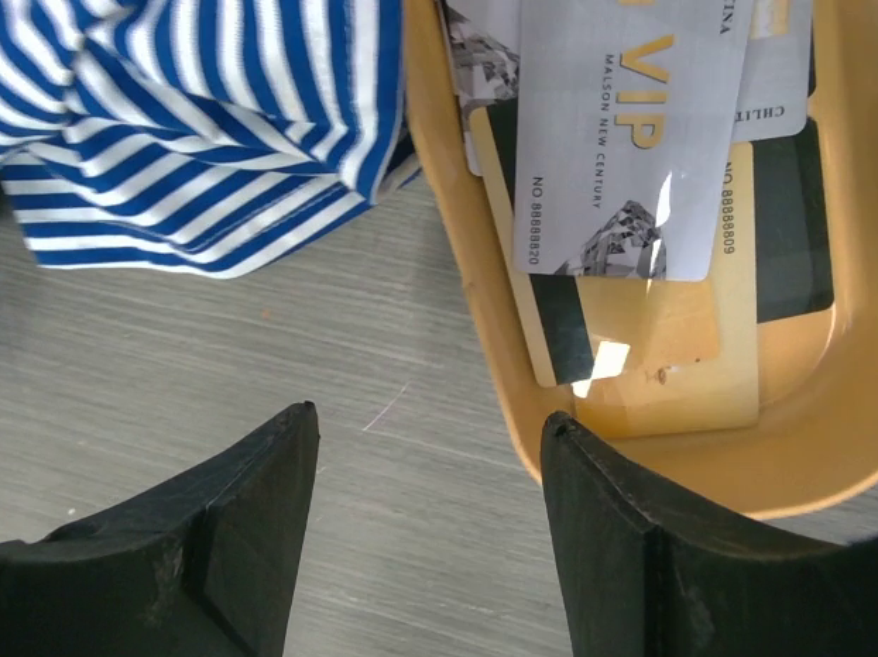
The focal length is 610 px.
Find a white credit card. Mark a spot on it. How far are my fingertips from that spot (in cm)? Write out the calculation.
Where the fingertips would meet: at (426, 420), depth ≈ 14.9 cm
White credit card: at (631, 62), depth ≈ 15.3 cm
Forward = object depth - fingertip depth = 15.3 - 14.9 = 0.4 cm
Right of the fingertips ≈ 5.2 cm
Down from the fingertips ≈ -9.0 cm
Straight-line distance = √(forward² + right² + down²) = √(0.4² + 5.2² + (-9.0)²) = 10.4 cm
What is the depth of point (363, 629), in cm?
26.7
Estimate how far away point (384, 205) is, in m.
0.192
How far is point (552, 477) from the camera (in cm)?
13.1
